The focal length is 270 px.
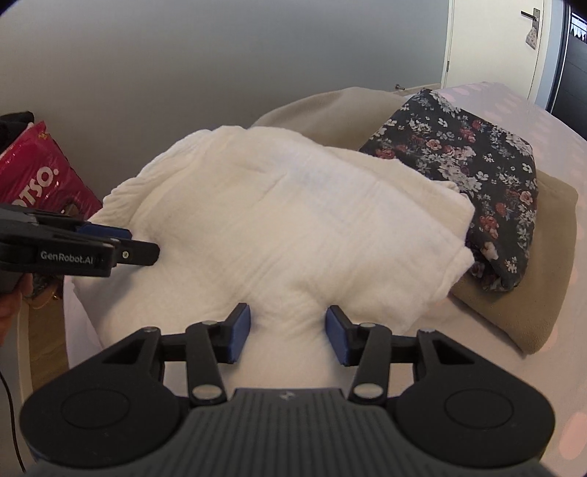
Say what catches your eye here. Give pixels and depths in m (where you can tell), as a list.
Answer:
- red bag [40,171]
- folded dark floral garment [470,176]: 0.290 m

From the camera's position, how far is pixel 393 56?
1.354m

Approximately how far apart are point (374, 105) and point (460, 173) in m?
0.212

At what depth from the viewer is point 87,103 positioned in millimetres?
801

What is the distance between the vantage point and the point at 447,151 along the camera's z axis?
0.316 metres

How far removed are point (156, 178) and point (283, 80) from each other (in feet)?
4.256

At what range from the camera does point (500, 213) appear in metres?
0.252

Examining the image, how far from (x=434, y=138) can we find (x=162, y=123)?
1152 millimetres

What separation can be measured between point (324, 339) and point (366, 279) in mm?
34

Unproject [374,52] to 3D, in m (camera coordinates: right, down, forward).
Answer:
(0.535, -1.192, 1.287)

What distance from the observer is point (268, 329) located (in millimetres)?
122

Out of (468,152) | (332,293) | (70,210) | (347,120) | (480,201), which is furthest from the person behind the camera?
(70,210)

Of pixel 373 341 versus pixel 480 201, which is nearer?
pixel 373 341

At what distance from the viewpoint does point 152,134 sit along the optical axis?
108.3 cm

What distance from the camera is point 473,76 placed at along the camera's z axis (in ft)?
4.827

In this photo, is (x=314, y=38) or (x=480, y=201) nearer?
(x=480, y=201)

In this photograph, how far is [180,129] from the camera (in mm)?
1144

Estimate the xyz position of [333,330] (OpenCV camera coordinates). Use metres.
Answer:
(0.019, 0.033, 0.109)
